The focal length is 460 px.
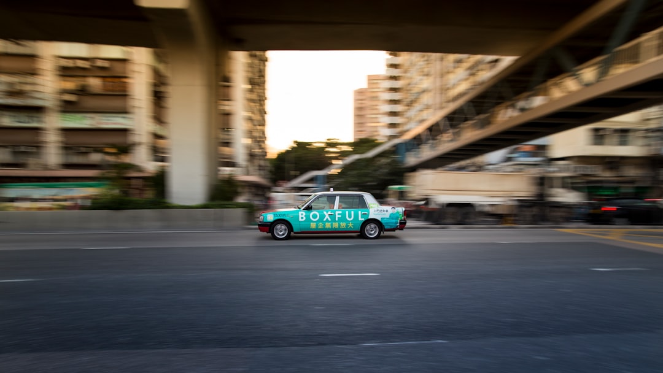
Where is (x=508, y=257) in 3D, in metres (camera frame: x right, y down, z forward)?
(3.78, 1.53, 9.87)

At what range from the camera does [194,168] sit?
19.1 meters

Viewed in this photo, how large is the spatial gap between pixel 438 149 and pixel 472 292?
32.6 metres

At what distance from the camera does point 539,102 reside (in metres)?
25.4

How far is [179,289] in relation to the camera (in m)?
6.71

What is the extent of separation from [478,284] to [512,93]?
23.0 m

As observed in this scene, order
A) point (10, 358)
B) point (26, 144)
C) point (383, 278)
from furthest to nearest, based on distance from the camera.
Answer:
point (26, 144) > point (383, 278) > point (10, 358)

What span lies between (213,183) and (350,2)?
9.61 meters

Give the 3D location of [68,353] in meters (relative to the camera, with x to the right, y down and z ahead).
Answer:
(-2.37, 1.51, 4.16)

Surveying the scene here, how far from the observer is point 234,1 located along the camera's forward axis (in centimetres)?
1906

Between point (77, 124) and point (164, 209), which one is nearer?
point (164, 209)

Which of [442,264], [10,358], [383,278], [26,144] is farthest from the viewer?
[26,144]

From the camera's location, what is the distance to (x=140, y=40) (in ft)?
70.7

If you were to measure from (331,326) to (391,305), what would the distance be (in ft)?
3.71

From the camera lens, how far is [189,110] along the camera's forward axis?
19062 millimetres

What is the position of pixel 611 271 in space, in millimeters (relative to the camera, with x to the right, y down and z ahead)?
(5052, 1536, 8352)

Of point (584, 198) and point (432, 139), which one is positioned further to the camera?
point (432, 139)

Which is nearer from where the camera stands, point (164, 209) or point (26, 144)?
point (164, 209)

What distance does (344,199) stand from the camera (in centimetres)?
1352

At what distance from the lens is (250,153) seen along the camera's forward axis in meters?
57.1

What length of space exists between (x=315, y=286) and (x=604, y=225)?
18897mm

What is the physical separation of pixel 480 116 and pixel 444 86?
2879 cm

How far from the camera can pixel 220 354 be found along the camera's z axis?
4.12 metres
